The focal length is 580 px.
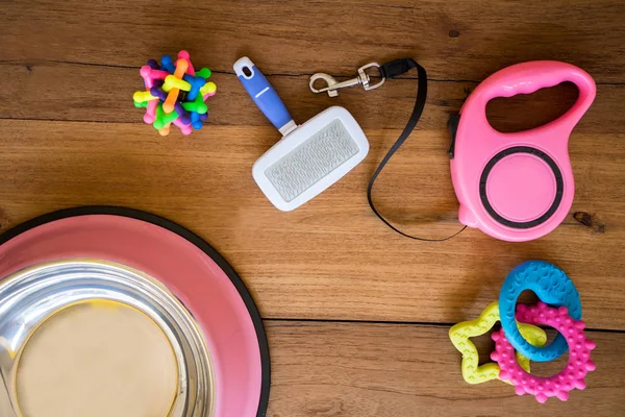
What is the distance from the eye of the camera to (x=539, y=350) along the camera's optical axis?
2.00 feet

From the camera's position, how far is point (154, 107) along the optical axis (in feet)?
1.86

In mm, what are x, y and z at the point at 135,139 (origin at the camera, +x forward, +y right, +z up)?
(627, -192, 76)

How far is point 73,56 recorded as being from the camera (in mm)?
625

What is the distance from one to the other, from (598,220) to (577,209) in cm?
3

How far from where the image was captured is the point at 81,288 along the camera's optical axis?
61 cm

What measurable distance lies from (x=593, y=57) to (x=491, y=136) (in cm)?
16

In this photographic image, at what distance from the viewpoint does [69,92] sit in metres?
0.62

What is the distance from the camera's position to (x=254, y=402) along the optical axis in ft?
2.04

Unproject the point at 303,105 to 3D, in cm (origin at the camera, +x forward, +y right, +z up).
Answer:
(64, -1, 11)

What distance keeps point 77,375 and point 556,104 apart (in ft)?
1.99

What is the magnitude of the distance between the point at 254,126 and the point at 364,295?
0.22 meters

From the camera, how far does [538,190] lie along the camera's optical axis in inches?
24.1

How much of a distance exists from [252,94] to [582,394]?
504mm

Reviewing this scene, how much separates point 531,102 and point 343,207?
0.24 metres

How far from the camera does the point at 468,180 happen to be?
608mm

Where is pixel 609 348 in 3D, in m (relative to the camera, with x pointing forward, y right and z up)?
(0.66, 0.34, -0.16)

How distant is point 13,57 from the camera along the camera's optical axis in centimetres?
62
